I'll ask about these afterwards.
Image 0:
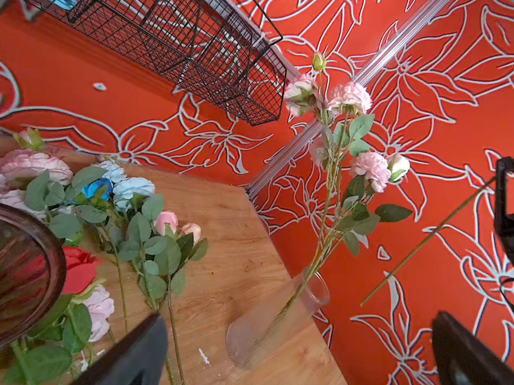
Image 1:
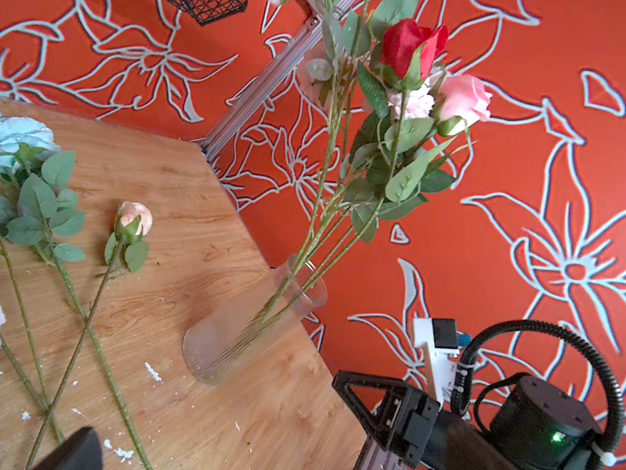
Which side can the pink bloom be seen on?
Right
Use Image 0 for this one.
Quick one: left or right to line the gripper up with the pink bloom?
Right
